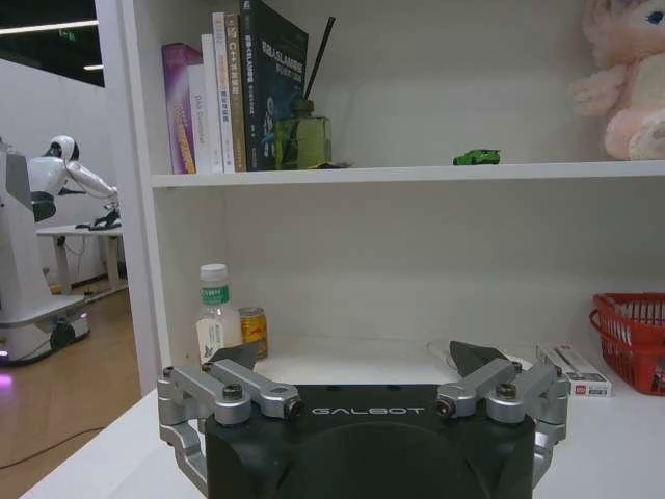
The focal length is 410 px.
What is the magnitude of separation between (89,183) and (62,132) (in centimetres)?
161.4

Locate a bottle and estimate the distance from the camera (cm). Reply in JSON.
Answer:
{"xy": [212, 317], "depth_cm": 62.4}

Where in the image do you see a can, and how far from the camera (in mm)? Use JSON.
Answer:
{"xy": [251, 331], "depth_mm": 744}

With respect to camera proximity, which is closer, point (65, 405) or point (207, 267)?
point (207, 267)

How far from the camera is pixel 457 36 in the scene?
2.370ft

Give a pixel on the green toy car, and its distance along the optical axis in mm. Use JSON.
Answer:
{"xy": [476, 157], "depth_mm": 585}

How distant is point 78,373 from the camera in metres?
2.36

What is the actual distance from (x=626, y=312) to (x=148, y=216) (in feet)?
2.77

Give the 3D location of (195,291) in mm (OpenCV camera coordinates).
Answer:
(-255, 70, 759)

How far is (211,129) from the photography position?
2.137ft

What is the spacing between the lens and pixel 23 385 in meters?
2.24

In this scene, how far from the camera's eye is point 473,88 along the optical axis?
0.73 metres

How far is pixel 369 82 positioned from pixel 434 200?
25.3 cm

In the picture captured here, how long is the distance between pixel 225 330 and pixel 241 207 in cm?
31.8

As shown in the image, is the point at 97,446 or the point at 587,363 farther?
the point at 587,363

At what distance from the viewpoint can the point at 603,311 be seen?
68.2 cm

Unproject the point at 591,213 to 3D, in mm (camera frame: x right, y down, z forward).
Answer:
(465, -72, 730)

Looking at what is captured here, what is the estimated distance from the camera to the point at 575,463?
472mm

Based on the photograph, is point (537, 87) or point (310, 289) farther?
point (310, 289)

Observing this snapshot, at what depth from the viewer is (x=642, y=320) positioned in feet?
2.40
